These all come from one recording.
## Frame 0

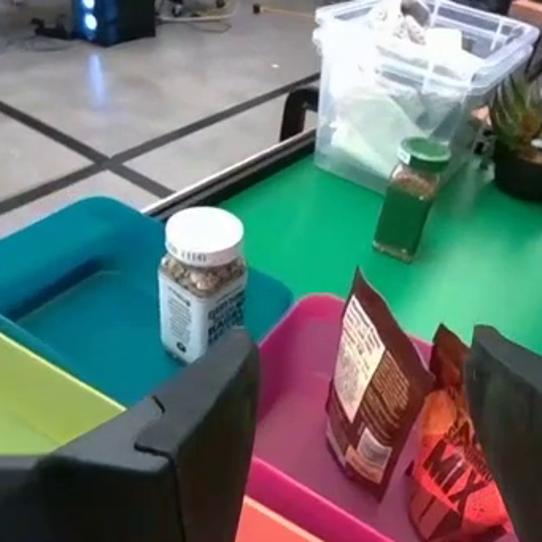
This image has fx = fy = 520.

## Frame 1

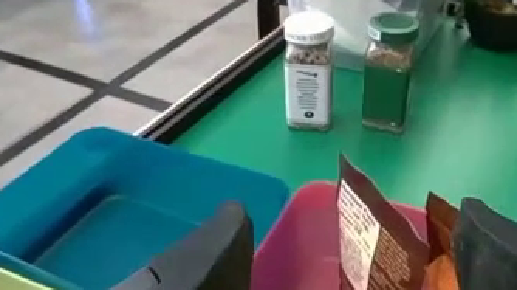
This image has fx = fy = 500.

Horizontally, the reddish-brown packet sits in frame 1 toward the right.
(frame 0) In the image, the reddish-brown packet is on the right.
